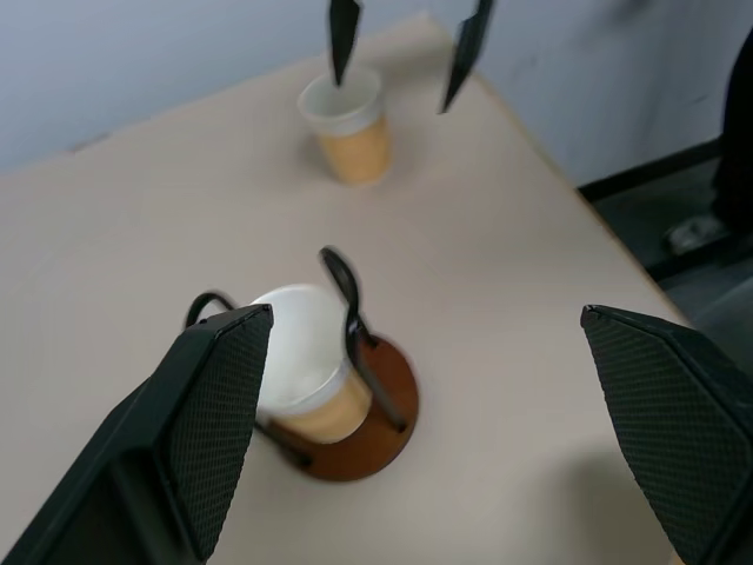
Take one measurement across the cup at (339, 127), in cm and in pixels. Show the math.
Real size: about 6.0 cm
Edge pixels: (314, 131), (385, 122)
Size in pixels = sqrt((385 - 314)^2 + (131 - 122)^2) = 72 px
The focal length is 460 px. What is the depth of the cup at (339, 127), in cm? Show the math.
Depth = focal length * real size / size in pixels = 460 * 6.0 / 72 = 38.3 cm
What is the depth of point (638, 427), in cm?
8.3
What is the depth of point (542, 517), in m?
0.255
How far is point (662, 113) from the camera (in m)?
1.023
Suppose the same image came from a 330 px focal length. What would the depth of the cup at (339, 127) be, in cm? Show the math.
Depth = focal length * real size / size in pixels = 330 * 6.0 / 72 = 27.5 cm
